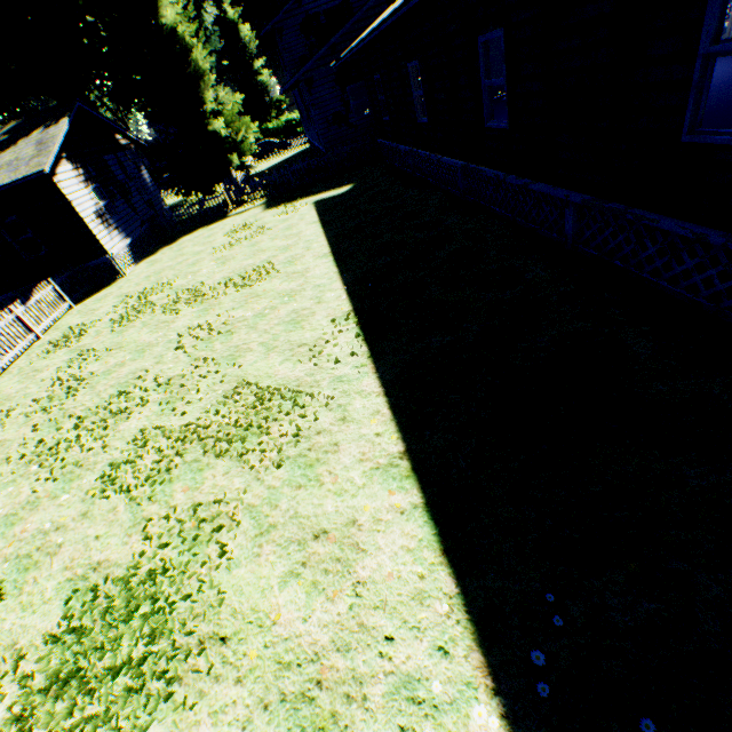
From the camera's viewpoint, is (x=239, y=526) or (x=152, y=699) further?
(x=239, y=526)

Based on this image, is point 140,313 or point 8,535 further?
point 140,313

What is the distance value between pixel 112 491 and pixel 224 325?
15.1 feet

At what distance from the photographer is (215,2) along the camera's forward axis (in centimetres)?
4600

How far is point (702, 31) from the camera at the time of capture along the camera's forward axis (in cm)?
367

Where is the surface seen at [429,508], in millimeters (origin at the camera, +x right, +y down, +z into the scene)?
(666, 1494, 3840)

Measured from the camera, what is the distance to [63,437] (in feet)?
23.4

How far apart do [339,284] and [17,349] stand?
1114 centimetres

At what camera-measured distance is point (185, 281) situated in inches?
513

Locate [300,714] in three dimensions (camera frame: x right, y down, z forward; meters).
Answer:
(-0.51, 2.72, 2.86)

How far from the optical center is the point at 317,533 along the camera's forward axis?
13.1ft

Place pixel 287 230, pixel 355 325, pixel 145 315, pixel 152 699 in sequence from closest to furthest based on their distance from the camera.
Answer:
pixel 152 699 < pixel 355 325 < pixel 145 315 < pixel 287 230

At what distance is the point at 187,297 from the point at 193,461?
7.47 m

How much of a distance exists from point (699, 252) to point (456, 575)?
495 centimetres

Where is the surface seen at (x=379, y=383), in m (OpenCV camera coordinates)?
(0.20, 0.27, 5.62)

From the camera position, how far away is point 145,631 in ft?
11.9

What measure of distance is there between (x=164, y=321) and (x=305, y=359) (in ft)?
20.1

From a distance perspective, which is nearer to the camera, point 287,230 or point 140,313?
point 140,313

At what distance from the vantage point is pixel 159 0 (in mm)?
18016

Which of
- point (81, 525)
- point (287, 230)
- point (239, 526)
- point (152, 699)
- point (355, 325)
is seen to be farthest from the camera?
point (287, 230)

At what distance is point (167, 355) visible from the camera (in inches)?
343

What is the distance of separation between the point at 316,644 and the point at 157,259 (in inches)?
737

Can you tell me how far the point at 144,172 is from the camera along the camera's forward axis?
73.6ft
